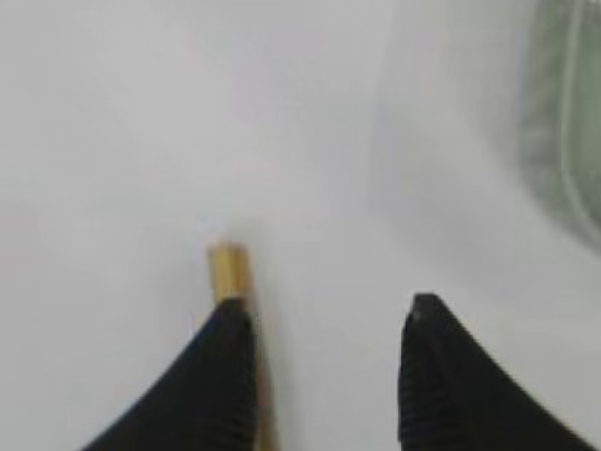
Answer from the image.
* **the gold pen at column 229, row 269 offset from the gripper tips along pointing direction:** 118 mm
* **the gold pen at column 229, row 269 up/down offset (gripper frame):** 65 mm down
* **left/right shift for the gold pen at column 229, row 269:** 31 mm to the left
